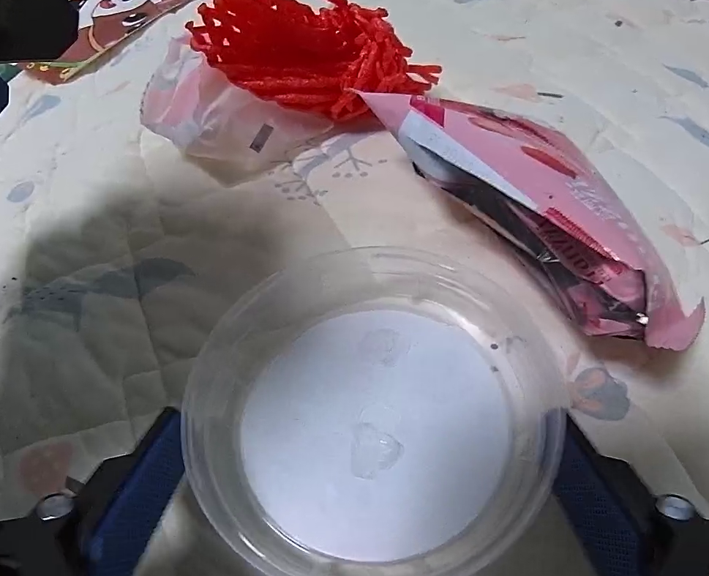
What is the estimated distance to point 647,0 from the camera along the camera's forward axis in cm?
31.9

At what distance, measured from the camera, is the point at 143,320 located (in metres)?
0.15

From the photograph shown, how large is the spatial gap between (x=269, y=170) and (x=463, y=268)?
0.10 m

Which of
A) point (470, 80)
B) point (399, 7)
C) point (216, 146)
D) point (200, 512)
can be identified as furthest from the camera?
point (399, 7)

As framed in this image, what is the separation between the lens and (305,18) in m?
0.16

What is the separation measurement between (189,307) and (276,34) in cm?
11.5

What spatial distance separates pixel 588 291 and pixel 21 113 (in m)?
0.46

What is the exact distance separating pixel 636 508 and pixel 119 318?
168 millimetres

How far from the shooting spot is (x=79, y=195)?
20.6cm

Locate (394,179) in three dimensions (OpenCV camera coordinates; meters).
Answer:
(0.016, -0.044, 0.181)

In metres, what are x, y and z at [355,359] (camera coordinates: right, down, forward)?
(0.000, 0.021, 0.133)

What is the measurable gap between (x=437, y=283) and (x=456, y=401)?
38 millimetres

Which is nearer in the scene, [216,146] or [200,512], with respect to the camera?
[200,512]

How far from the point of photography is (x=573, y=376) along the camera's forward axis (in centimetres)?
12.2

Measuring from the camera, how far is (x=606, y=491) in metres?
0.07

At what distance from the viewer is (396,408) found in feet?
0.40

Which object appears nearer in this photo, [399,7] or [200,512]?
[200,512]

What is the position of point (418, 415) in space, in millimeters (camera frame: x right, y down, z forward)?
(18, 35, 121)

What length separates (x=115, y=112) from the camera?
0.862ft

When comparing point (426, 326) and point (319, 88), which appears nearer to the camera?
point (426, 326)

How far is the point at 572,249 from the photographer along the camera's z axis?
0.10 m

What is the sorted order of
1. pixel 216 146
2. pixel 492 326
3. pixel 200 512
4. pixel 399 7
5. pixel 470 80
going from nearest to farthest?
1. pixel 200 512
2. pixel 492 326
3. pixel 216 146
4. pixel 470 80
5. pixel 399 7
